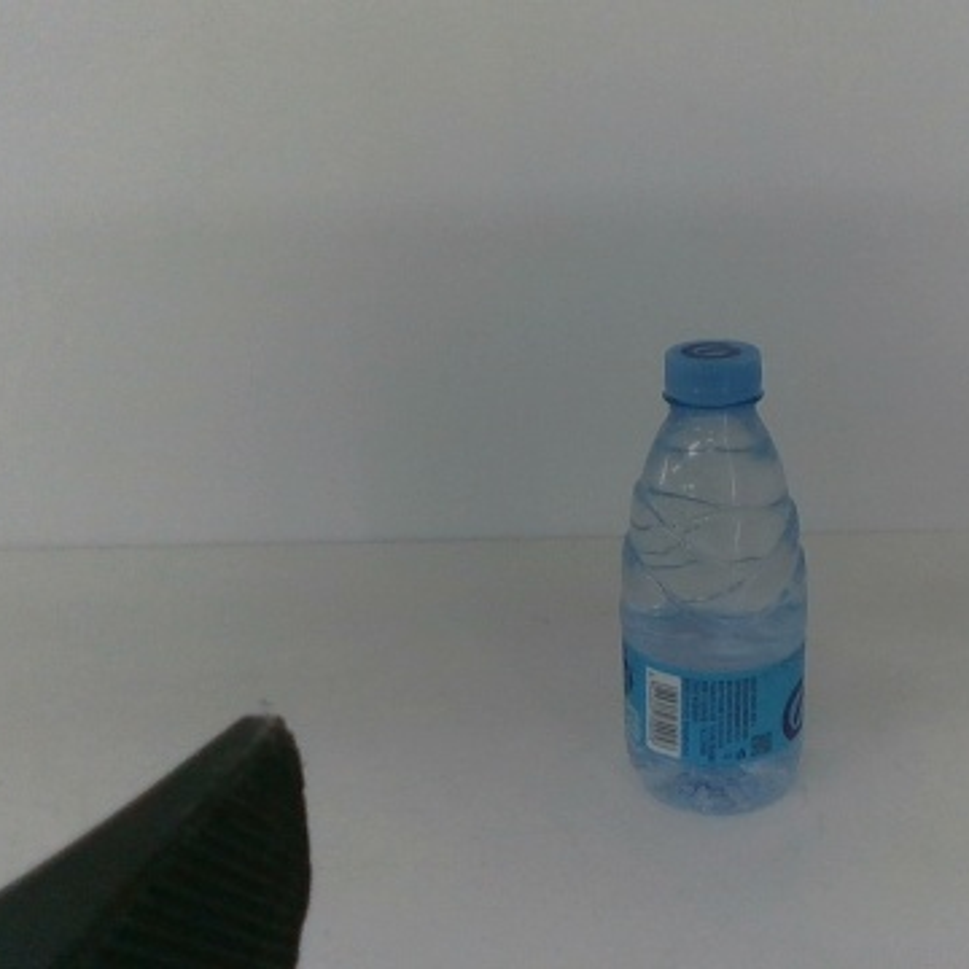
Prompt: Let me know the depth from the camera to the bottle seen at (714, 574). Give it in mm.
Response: 394

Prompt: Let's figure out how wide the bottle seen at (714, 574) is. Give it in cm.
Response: 6.0

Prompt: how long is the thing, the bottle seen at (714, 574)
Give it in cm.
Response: 16.2

